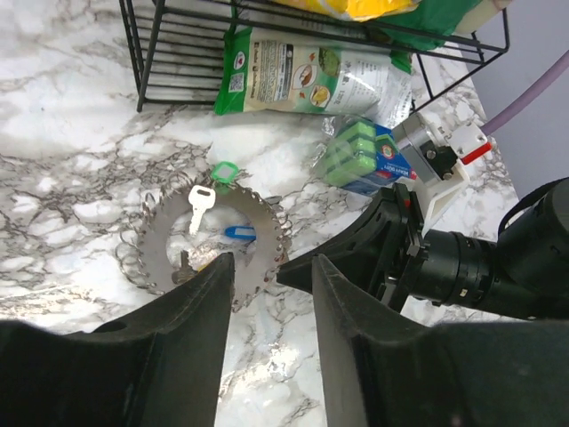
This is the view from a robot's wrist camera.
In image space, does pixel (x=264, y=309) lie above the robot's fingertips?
No.
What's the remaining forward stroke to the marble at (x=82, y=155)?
About 17.7 centimeters.
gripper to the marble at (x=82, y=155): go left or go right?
Left, judging by the image.
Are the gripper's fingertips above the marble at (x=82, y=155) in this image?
No.
